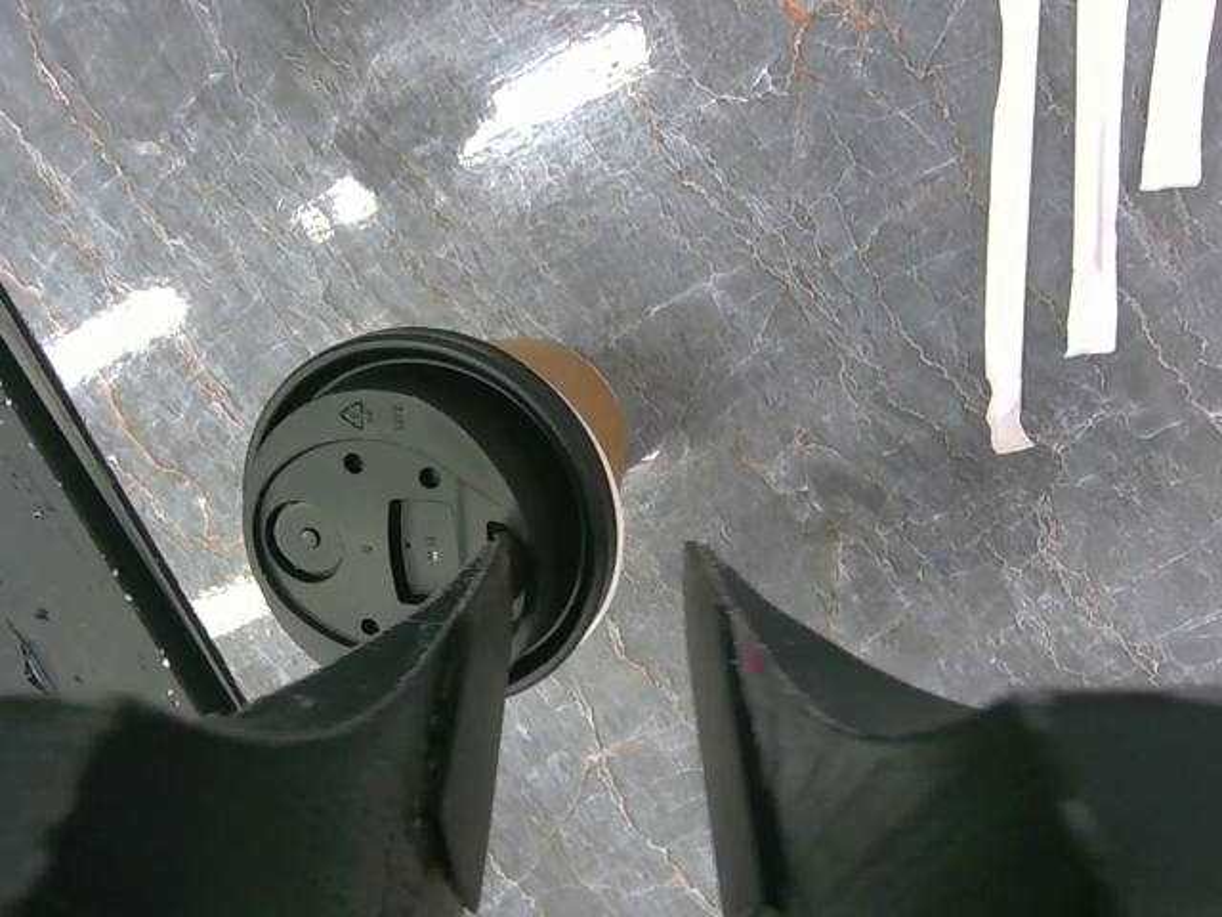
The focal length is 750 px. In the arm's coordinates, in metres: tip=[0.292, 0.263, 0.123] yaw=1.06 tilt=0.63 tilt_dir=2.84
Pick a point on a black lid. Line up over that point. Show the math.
Black lid: pixel (411, 507)
Where the gripper would land: (607, 540)
Error right in the image ≈ -0.040 m
Error up in the image ≈ 0.008 m
Image right, in the arm's axes = (cos(yaw), sin(yaw)) = (cos(1.06), sin(1.06)) = (0.489, 0.872)
Image up, in the arm's axes = (-sin(yaw), cos(yaw)) = (-0.872, 0.489)
Move = error right * image right + error up * image up = -0.040 * (0.489, 0.872) + 0.008 * (-0.872, 0.489) = (-0.027, -0.031) m
Target = tip + move = (0.292, 0.263) + (-0.027, -0.031) = (0.265, 0.232) m
Distance to move = sqrt((-0.027)^2 + (-0.031)^2) = 0.041 m
Lined up before the move (within 0.02 m)? 0.041 >= 0.02, so no
